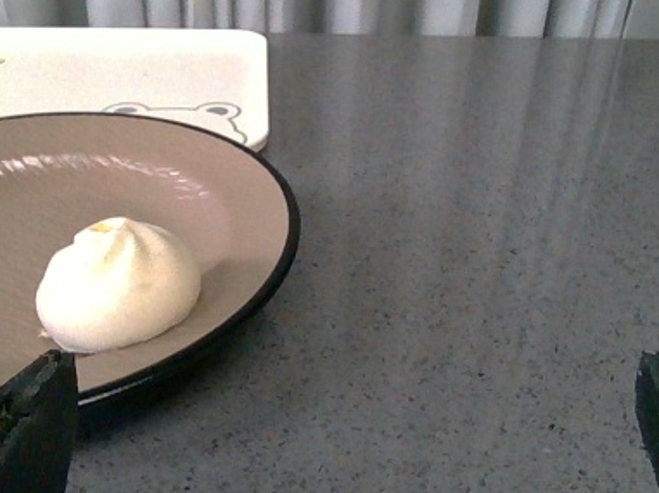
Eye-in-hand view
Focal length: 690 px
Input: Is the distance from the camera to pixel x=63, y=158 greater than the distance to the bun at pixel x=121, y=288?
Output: Yes.
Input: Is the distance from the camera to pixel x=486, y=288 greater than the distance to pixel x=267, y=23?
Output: No.
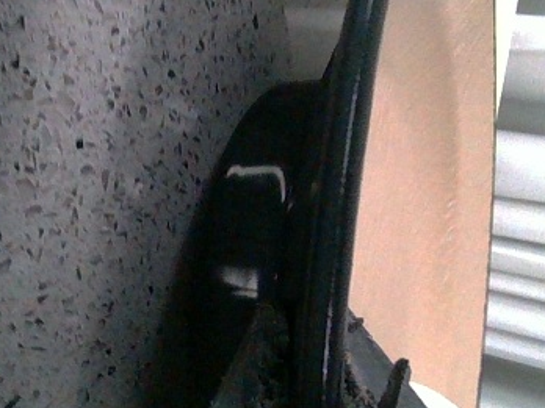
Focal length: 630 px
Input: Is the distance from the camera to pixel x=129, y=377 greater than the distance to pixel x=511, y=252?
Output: No.
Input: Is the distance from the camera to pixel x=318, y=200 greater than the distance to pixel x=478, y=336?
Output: No.
